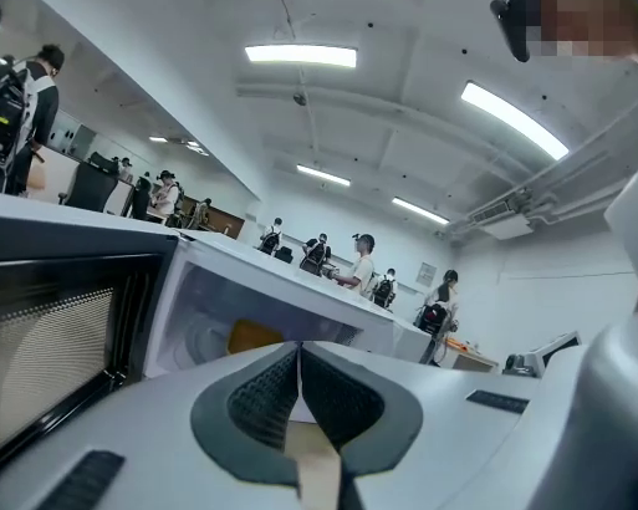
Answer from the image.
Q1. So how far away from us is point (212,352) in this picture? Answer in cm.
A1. ~29.5 centimetres

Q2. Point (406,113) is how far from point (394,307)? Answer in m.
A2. ~4.174 metres

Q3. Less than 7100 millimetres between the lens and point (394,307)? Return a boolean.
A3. true

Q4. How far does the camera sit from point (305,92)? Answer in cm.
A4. ~196.7 centimetres

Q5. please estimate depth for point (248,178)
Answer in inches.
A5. ~158.8 inches

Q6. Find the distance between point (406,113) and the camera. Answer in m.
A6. ~2.205 metres

